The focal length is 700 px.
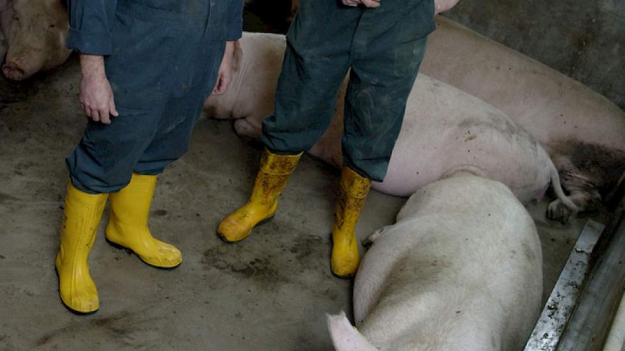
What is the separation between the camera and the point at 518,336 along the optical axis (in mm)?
2559

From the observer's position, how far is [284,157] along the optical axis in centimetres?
310

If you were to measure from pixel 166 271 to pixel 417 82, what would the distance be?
5.82 ft

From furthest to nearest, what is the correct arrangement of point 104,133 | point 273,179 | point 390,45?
point 273,179, point 390,45, point 104,133

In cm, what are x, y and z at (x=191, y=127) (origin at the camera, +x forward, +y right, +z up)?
(251, -43, 17)

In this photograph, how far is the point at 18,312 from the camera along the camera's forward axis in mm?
2518

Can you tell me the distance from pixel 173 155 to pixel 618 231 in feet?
5.66

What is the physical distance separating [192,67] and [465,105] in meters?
1.99

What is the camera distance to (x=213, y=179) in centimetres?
359

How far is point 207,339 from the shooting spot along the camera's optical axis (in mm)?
2660

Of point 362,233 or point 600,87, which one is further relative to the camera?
point 600,87

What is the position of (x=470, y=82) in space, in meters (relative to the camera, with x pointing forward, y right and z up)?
(4.38, 0.99, 0.58)

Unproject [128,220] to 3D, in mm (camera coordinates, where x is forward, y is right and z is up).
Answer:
(2783, -734, -179)

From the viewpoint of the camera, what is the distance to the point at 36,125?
3566 millimetres

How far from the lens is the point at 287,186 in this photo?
147 inches

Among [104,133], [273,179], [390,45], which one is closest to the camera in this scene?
[104,133]

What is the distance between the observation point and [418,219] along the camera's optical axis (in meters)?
3.05

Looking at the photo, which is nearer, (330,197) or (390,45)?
(390,45)

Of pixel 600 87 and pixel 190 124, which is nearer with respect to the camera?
pixel 190 124

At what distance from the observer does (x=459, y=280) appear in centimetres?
252

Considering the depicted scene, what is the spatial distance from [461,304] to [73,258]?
1.41 meters

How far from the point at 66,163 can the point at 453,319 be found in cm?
144

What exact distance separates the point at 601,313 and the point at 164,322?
1553 mm
